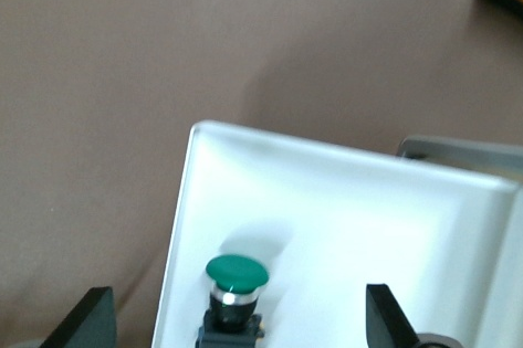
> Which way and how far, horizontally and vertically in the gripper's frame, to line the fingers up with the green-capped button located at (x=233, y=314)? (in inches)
Move the gripper 0.3 inches left and 2.1 inches down.
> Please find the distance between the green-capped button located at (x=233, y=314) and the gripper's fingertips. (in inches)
Distance from the fingertips to the green-capped button located at (x=233, y=314): 3.7 inches.
